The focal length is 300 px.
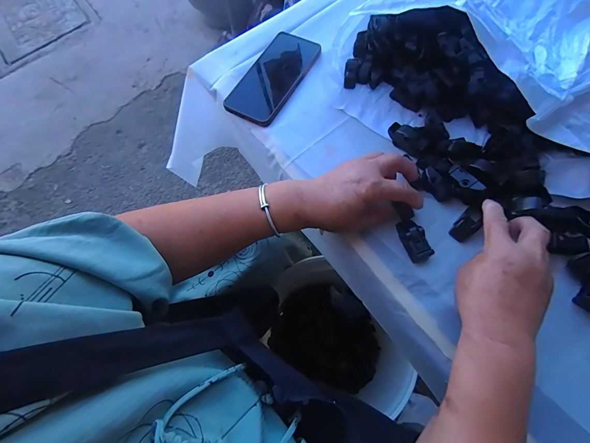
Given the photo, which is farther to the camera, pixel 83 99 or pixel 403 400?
pixel 83 99

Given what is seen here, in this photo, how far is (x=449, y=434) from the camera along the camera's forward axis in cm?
24.8

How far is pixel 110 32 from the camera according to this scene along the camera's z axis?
4.305ft

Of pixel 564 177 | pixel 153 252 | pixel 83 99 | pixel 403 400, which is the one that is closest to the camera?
pixel 153 252

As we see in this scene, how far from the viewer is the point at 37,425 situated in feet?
0.535

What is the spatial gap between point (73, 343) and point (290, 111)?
0.360 metres

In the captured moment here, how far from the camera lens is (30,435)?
15.6 centimetres

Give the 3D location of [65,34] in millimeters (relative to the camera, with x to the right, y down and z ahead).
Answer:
(-1000, -815, 1312)

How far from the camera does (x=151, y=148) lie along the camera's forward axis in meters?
1.094

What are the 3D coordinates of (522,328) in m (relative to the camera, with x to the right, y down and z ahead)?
(0.194, 0.092, 0.256)

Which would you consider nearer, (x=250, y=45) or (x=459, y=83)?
(x=459, y=83)

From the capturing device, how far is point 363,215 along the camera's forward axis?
1.052ft

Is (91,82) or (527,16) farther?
(91,82)

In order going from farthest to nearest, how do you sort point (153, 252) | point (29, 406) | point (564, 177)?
point (564, 177)
point (153, 252)
point (29, 406)

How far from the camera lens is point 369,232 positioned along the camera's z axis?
35.2 cm

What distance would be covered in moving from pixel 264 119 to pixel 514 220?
0.330 m

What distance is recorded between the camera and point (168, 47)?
127.8 centimetres

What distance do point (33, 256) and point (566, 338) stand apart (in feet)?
1.616

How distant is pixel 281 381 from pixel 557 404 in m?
0.266

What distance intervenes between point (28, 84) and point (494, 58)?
5.359ft

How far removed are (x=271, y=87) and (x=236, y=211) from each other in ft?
0.746

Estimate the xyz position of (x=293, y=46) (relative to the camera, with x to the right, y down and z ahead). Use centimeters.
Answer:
(-0.3, -27.2, 46.6)

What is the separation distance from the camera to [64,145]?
1121mm
